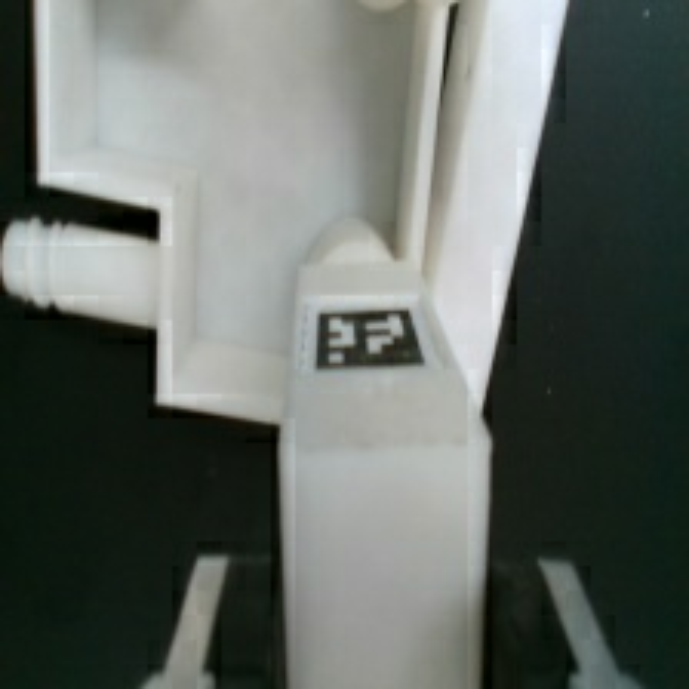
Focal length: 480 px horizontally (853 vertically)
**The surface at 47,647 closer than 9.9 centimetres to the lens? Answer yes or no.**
no

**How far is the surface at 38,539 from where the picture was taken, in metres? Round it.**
The camera is separated from the surface at 38,539 by 0.17 metres.

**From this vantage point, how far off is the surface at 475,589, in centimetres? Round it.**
The surface at 475,589 lies at roughly 7 centimetres from the camera.

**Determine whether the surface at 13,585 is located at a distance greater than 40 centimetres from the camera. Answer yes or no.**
no

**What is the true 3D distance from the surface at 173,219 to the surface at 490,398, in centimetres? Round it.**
The distance separating the surface at 173,219 and the surface at 490,398 is roughly 11 centimetres.

